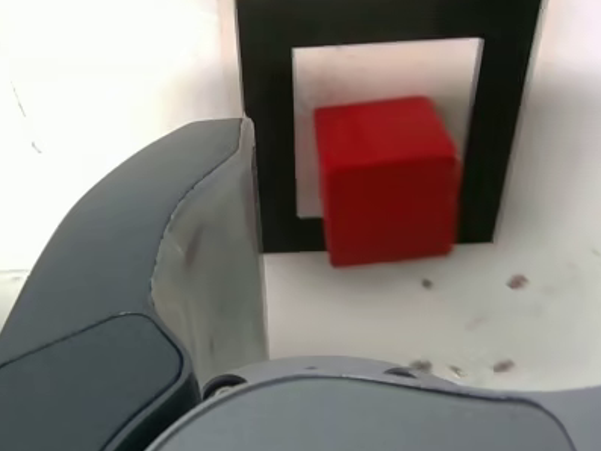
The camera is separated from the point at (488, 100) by 8.2 inches.
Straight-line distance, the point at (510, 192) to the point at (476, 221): 0.7 inches.
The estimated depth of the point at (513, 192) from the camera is 9.2 inches.
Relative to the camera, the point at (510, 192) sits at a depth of 9.2 inches.
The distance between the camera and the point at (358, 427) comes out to 2.3 inches.
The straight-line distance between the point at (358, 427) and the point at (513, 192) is 7.6 inches.
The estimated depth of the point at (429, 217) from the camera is 7.5 inches.
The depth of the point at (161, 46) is 7.4 inches.
